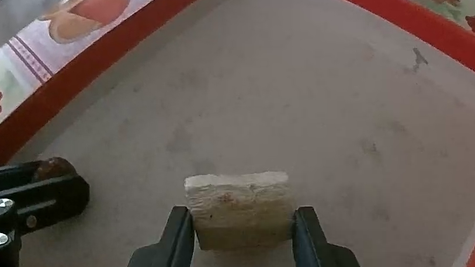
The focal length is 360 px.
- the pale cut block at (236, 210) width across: 3.3 centimetres.
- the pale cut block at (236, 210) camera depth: 11.4 centimetres.
